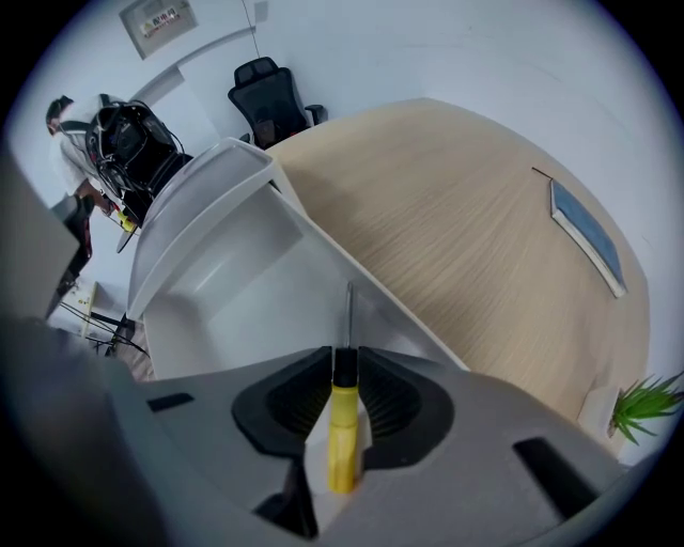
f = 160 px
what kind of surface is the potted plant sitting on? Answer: light wood-grain tabletop
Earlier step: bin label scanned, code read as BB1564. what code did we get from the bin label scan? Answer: The bin label scan read BB1564.
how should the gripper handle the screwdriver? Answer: Hold it firmly by the handle and keep the metal tip pointed away from people.
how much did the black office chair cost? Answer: Can't tell the chair's price from the photo.
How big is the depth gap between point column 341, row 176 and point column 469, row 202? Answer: approximately 1.9 inches
